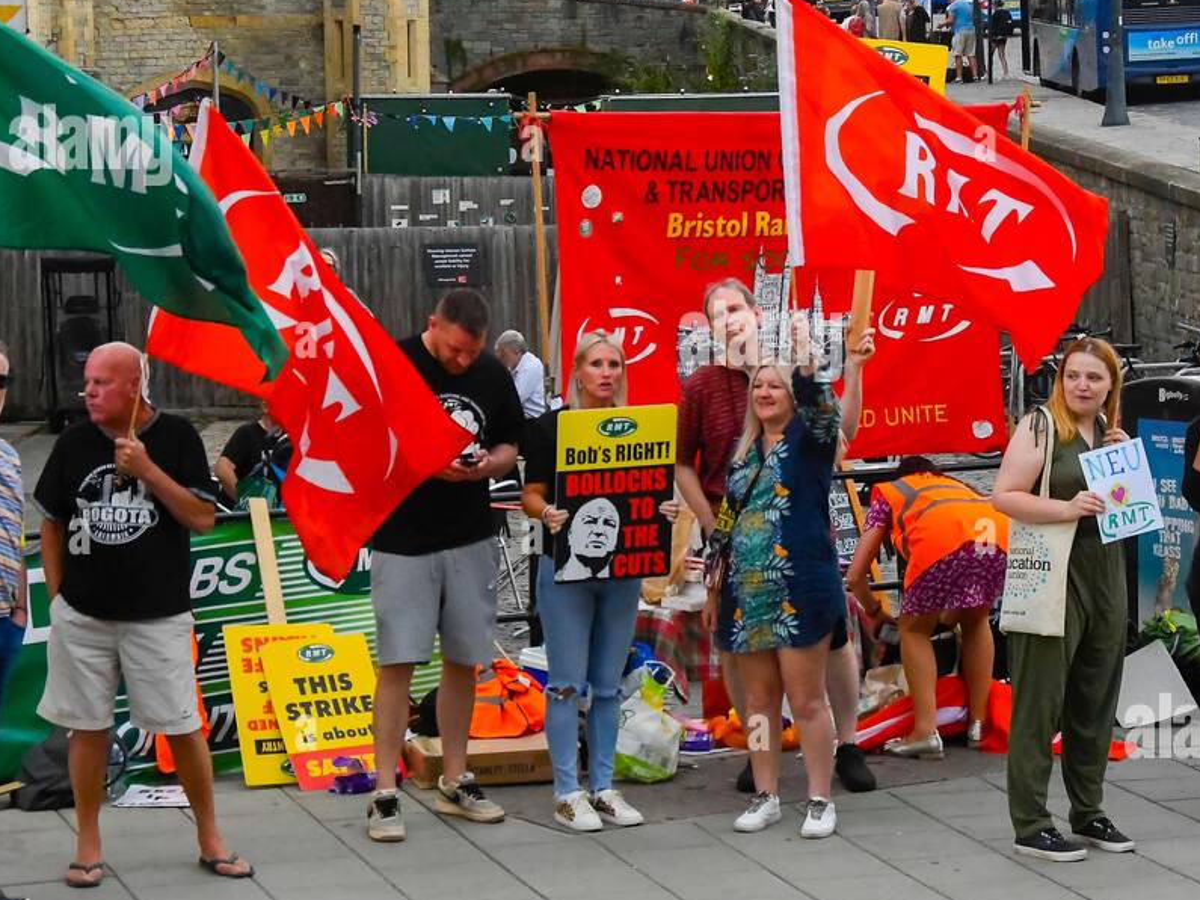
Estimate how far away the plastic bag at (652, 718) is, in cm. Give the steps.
Endpoints: (656, 666), (644, 784)
Real span ~ 42.1 cm
Span in the image = sqrt((656 - 644)**2 + (784 - 666)**2) = 119 px
Focal length ~ 2570 px
Distance from the camera = focal length * real span / span in the image = 2570 * 42.1 / 119 = 909.2 cm
